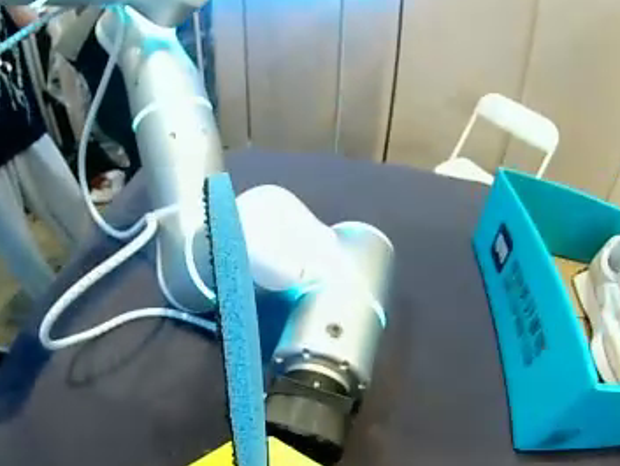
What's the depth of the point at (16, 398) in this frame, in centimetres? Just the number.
30

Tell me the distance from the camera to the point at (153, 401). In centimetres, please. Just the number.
33

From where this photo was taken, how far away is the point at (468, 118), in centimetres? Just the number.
172

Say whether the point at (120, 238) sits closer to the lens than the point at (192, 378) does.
no

